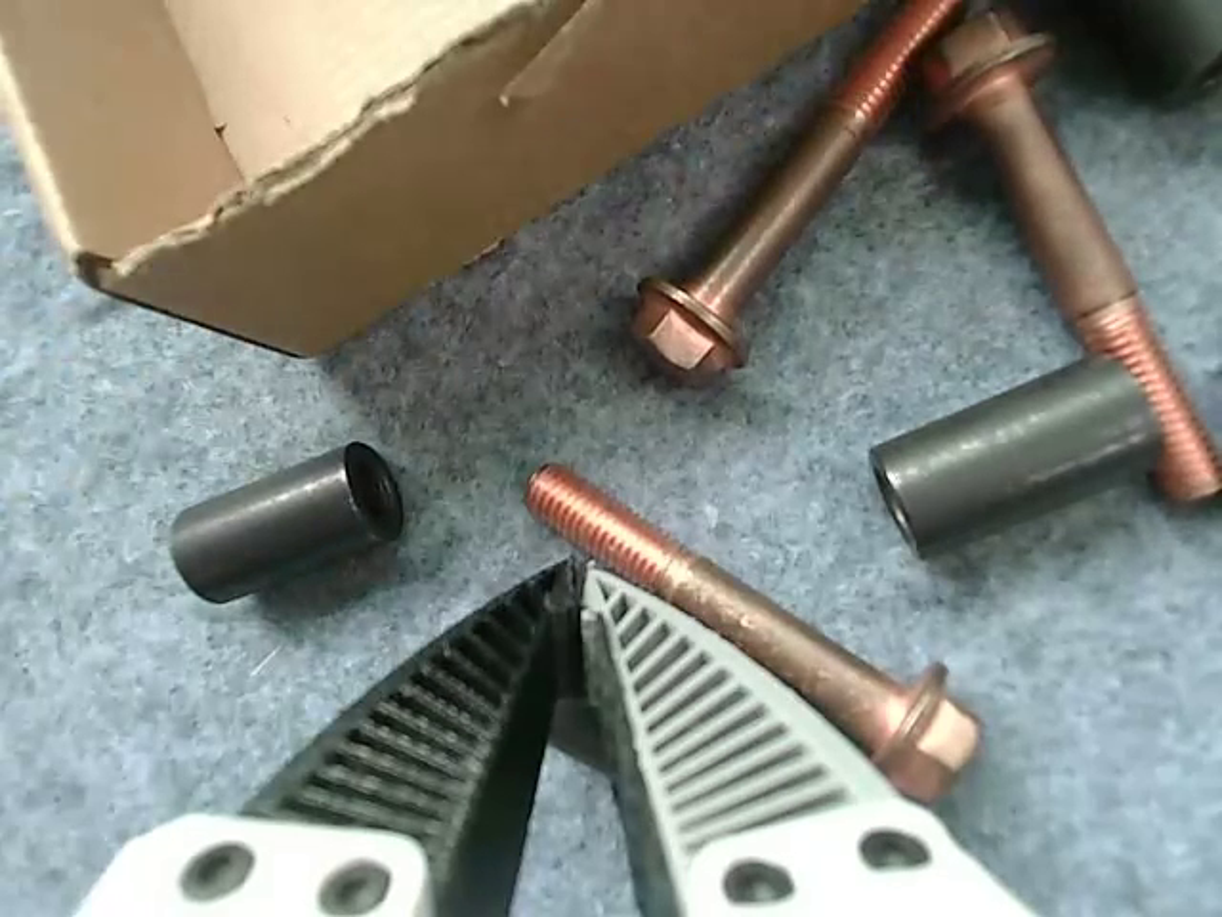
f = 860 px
Asked which side of the sleeve at x=289, y=522 the bolt at x=745, y=619 is on, which answer would be a lie, right or left?
Left.
Suppose the bolt at x=745, y=619 and the sleeve at x=289, y=522 switched positions. On which side of the bolt at x=745, y=619 would the sleeve at x=289, y=522 then be, left or right?
Right.
